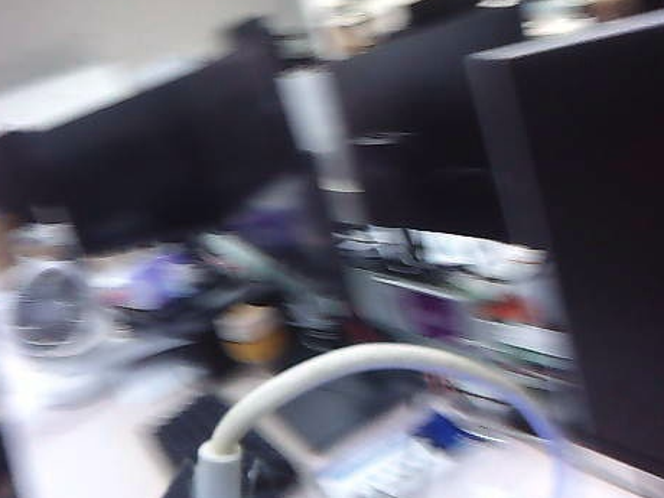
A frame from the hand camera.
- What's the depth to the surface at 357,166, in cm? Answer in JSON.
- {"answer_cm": 113.6}
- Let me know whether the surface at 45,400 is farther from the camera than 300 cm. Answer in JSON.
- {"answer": false}
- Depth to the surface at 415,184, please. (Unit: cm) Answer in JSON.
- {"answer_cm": 103.0}
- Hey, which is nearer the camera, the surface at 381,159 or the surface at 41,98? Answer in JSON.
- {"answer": "surface at 381,159"}
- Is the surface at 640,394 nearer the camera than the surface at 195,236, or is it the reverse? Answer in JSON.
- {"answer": "surface at 640,394"}
